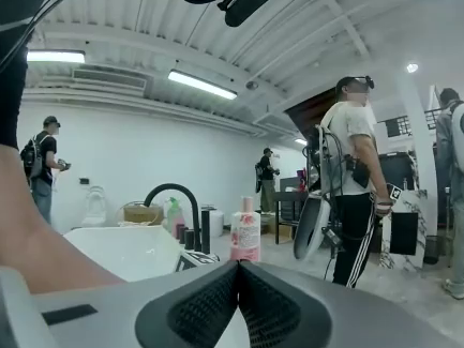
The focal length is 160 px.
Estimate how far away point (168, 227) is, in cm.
97.3
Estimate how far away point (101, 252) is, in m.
0.854
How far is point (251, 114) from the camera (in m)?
3.935
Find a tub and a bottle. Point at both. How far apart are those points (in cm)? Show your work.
Tub: at (113, 250), depth ≈ 90.3 cm
Bottle: at (242, 232), depth ≈ 30.6 cm
Gap across the image ≈ 99.6 cm
Depth gap = 90.3 - 30.6 = 59.7 cm
Distance = sqrt(gap across the image^2 + depth gap^2) = sqrt(99.6^2 + 59.7^2) = 116.1 cm
